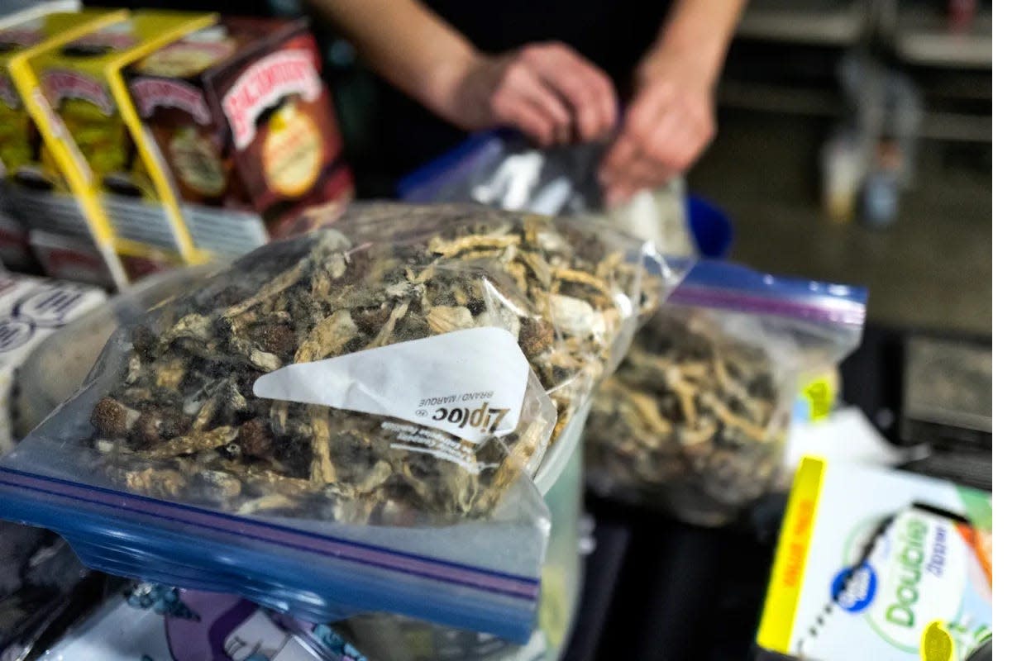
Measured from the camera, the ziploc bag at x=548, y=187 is 77.0 centimetres away.
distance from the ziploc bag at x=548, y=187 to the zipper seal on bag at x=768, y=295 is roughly 22.4 centimetres
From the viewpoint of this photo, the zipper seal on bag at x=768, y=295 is 60.3 centimetres away.
